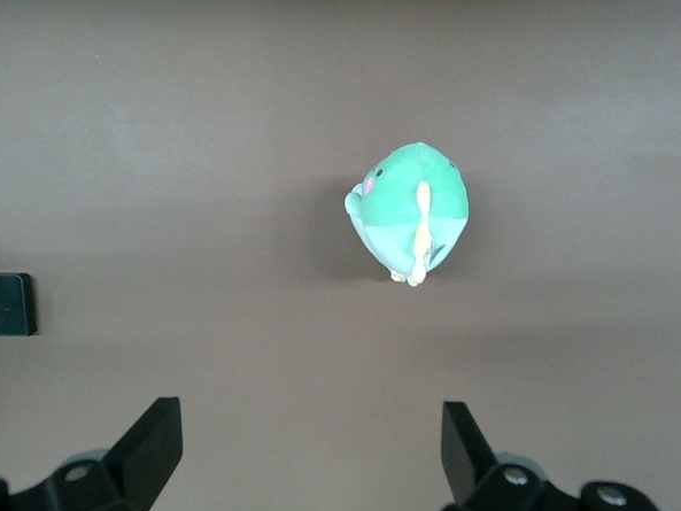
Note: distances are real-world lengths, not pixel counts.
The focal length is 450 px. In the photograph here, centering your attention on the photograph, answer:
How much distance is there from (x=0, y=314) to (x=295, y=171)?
43.2 centimetres

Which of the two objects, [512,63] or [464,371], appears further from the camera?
[464,371]

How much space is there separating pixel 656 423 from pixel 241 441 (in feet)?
1.88

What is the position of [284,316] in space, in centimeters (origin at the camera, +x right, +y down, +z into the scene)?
(-7.5, 8.1, 59.5)

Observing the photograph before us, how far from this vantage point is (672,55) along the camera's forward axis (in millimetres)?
539

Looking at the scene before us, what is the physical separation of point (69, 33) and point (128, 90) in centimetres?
9.8

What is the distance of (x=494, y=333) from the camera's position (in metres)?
0.59

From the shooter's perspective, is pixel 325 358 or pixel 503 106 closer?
pixel 503 106

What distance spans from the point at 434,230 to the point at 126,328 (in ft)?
1.45

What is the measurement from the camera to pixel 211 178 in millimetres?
572

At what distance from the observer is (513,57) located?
54.4 centimetres

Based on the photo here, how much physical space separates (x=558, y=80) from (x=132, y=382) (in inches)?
27.03

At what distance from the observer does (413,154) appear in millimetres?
408

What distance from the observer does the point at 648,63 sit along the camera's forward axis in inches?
21.30

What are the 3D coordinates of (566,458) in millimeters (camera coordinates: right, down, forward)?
(315, 283, 614)

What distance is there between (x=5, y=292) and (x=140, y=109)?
29.9cm

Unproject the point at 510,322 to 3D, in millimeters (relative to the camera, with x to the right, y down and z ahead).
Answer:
(227, 89, 589)

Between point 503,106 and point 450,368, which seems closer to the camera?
point 503,106

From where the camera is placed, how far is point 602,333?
588mm

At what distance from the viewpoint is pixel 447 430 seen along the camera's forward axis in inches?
5.93

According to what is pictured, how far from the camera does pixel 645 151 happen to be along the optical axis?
556mm
